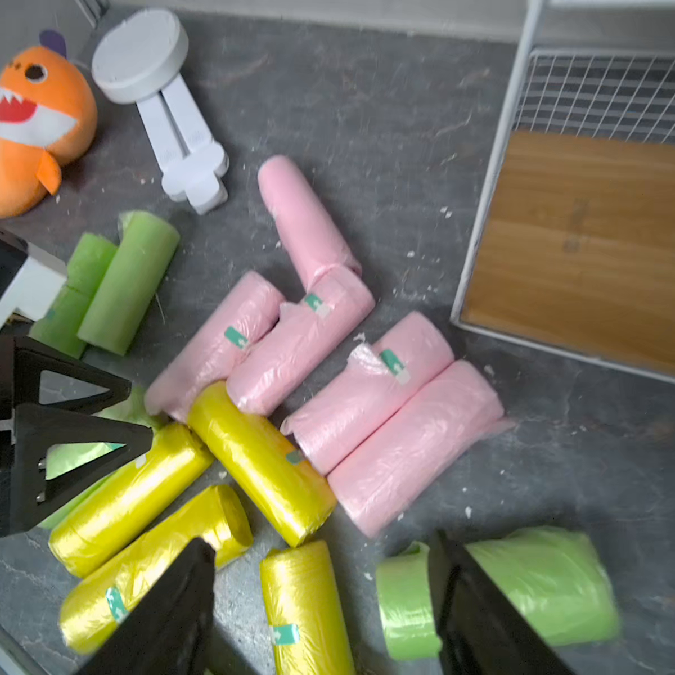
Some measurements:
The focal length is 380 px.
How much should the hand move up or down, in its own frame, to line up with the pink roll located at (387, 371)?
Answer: It's 5.5 centimeters down in the gripper's frame.
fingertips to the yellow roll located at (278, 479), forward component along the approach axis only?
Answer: Still 13.7 centimeters.
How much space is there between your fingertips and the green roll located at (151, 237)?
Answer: About 36.1 centimeters.
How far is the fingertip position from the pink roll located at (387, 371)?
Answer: Looks like 18.7 centimeters.
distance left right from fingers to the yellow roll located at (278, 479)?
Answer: Looks like 3.7 centimeters to the left.
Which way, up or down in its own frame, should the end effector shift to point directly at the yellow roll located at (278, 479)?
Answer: You'd move down.
